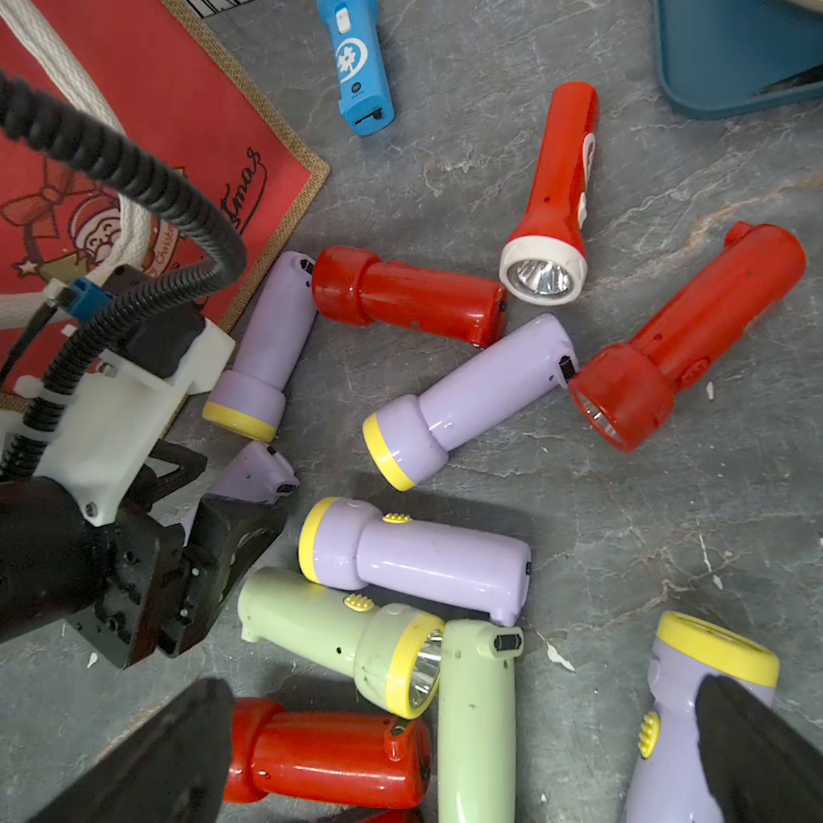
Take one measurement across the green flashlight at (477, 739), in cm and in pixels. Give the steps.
Real size ≈ 3.6 cm
Edge pixels: (437, 739), (516, 739)
Size in the image = 516 - 437 = 79 px
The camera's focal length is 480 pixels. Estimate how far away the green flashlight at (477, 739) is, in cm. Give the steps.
Depth = focal length × real size / size in the image = 480 × 3.6 / 79 = 21.9 cm
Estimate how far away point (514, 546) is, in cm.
24.0
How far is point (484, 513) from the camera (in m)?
0.275
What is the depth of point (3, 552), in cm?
17.0
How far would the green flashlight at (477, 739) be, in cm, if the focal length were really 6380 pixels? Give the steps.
Depth = focal length × real size / size in the image = 6380 × 3.6 / 79 = 290.7 cm
